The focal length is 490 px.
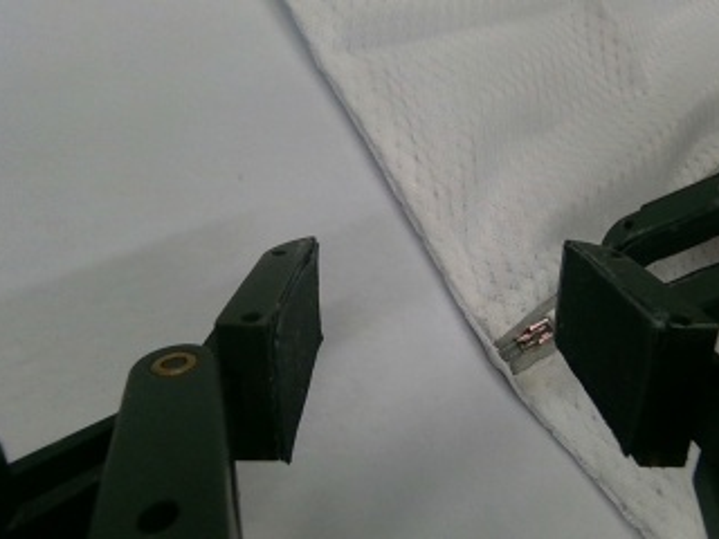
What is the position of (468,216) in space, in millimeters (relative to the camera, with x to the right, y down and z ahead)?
(36, -17, 160)

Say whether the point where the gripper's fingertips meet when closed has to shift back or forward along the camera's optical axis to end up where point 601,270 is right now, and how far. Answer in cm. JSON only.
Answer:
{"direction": "back", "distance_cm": 2.5}

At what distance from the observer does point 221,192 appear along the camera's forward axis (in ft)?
0.459

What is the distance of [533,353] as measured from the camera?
145 mm

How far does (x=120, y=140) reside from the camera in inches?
5.39

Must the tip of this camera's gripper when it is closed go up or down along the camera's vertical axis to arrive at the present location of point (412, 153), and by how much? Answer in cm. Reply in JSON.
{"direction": "up", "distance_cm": 4.0}

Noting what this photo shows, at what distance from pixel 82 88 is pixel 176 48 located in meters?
0.030

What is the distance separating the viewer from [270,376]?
0.238 feet

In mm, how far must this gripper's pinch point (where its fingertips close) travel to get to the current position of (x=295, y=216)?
52

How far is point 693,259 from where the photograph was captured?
0.182 metres

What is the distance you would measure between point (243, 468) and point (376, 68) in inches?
5.18

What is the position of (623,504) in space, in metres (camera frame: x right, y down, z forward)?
(0.079, 0.070, 0.140)

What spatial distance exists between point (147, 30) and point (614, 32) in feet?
0.652

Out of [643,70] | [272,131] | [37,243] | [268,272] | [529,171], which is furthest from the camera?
[643,70]

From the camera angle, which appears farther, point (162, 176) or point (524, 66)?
point (524, 66)

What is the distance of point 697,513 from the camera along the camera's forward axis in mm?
147

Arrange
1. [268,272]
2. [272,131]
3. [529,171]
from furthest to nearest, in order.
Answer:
[529,171] → [272,131] → [268,272]

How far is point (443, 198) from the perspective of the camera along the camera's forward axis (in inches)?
6.24

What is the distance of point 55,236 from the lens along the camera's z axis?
12.4cm

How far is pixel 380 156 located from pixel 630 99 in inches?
5.07

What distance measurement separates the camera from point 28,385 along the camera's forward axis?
11.3 cm

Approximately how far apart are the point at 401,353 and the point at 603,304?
6.5 centimetres

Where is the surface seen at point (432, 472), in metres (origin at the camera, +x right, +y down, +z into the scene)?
(0.020, 0.055, 0.130)

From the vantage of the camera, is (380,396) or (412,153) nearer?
(380,396)

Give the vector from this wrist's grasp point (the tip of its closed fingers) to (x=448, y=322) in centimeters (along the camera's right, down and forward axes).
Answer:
(1.0, 1.4, 3.6)

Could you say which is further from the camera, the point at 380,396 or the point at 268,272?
the point at 380,396
